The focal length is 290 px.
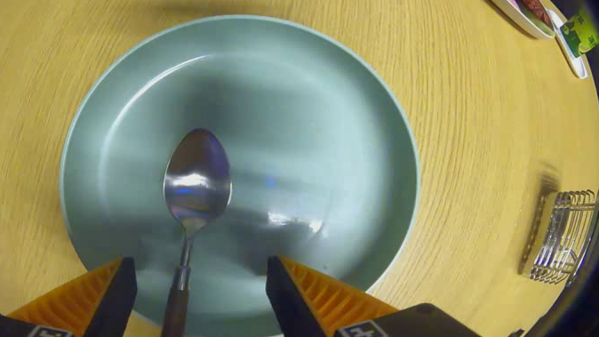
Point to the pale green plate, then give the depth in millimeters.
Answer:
(328, 115), 179 millimeters

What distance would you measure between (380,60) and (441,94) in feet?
0.189

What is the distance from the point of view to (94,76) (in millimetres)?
161

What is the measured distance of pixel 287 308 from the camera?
0.389ft

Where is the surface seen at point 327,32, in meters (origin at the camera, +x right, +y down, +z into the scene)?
(0.028, -0.112, 0.195)

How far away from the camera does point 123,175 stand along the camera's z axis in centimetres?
15.4

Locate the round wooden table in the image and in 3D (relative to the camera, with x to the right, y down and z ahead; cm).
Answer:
[27, 52], at (-22.8, -12.0, 15.0)

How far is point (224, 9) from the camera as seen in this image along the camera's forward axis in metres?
0.185

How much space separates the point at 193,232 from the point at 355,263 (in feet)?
0.333

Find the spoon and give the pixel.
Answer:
(195, 185)

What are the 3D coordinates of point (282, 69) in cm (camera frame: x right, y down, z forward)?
(-0.8, -7.1, 17.5)

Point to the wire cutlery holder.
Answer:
(567, 235)

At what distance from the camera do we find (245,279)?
16.4 cm

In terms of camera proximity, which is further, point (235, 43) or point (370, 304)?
point (235, 43)

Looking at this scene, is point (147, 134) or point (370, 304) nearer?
point (370, 304)

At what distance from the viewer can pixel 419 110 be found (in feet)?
0.658

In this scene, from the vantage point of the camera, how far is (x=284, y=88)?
176mm

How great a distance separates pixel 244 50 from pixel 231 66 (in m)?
0.015

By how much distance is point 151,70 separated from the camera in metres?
0.153

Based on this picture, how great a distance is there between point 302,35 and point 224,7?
0.259 ft
